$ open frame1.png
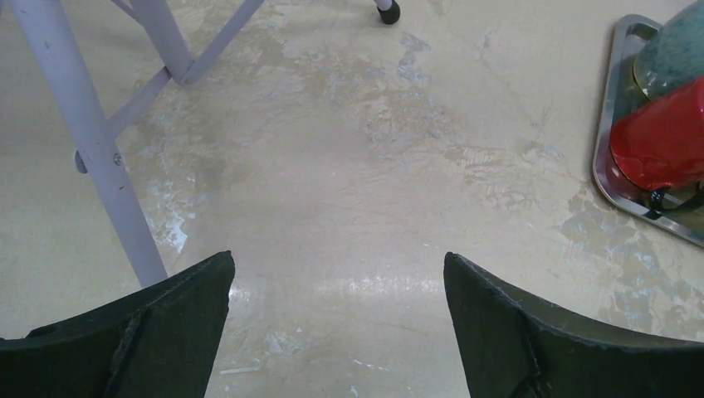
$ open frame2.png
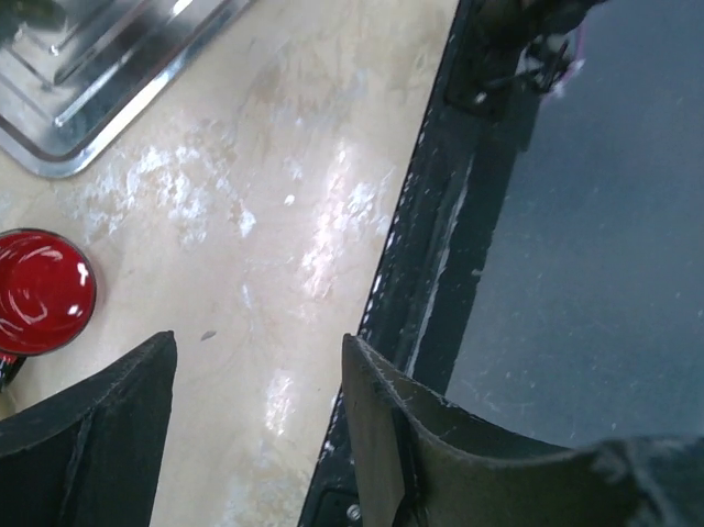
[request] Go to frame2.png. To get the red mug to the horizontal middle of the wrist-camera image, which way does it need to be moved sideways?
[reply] right
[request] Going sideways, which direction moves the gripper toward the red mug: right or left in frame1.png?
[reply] right
